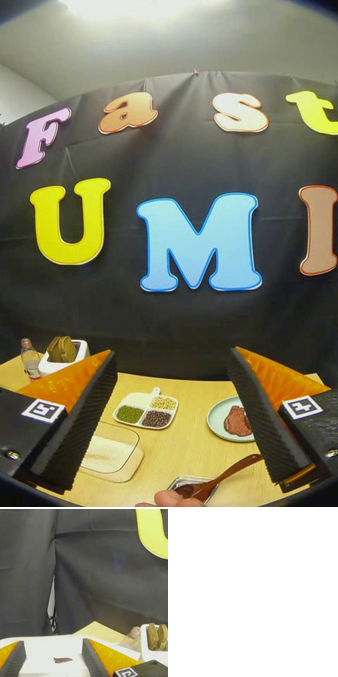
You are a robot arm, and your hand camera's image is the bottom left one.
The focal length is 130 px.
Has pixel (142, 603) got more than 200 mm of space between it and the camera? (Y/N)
Y

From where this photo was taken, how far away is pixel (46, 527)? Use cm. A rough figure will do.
It's about 50 cm away.

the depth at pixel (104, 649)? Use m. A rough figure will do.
0.12 m, roughly.

